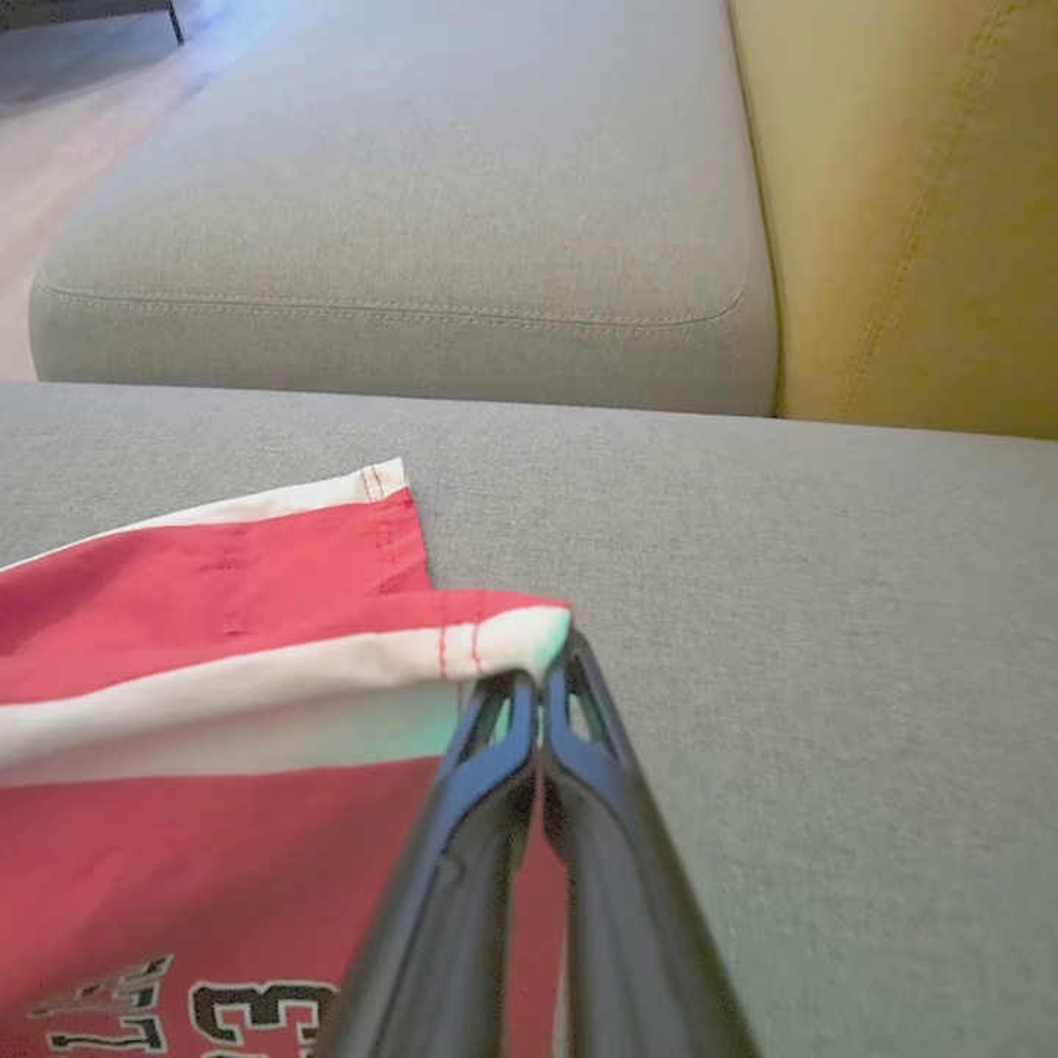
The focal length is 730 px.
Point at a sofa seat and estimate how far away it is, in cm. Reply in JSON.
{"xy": [434, 215], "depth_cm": 50.4}
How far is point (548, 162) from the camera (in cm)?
54.7
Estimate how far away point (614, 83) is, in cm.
65.2
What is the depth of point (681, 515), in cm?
29.6
